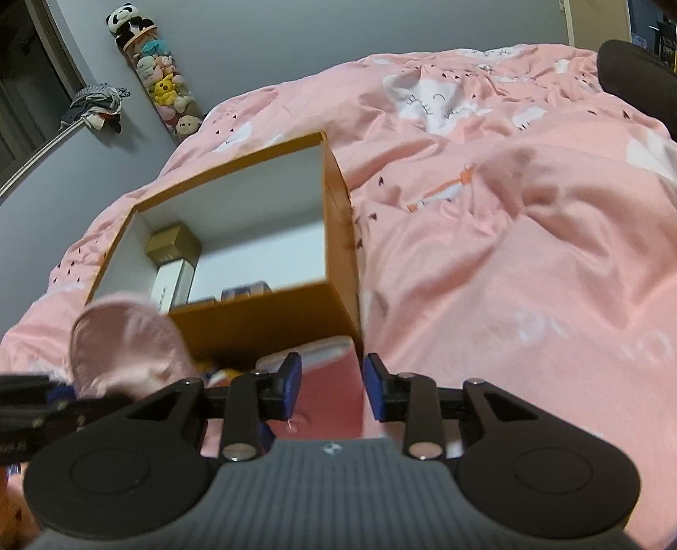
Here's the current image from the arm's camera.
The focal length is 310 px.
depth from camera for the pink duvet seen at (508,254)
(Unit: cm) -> 16.5
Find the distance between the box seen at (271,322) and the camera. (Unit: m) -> 0.234
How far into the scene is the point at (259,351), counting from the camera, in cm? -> 26.9
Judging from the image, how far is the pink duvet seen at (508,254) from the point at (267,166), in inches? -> 11.5
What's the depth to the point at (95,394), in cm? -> 14.1
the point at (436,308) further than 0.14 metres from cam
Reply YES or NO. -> YES
